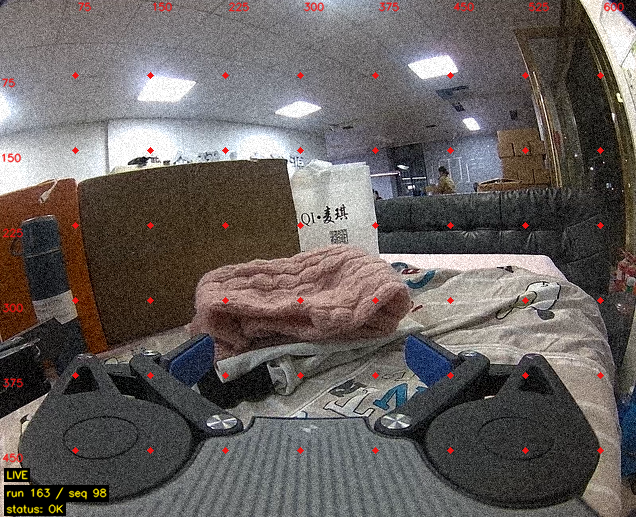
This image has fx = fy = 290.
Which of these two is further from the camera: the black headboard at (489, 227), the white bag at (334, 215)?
The black headboard is the more distant one.
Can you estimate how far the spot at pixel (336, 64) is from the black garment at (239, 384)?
Just about 148.2 inches.
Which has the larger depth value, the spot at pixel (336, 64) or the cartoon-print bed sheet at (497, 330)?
The spot at pixel (336, 64).
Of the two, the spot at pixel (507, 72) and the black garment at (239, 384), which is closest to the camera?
The black garment at (239, 384) is closer to the camera.
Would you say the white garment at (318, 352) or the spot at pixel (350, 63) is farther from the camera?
The spot at pixel (350, 63).
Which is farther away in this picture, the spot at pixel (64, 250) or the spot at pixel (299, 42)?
That would be the spot at pixel (299, 42).
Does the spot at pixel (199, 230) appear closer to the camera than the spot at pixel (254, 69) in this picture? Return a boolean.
True
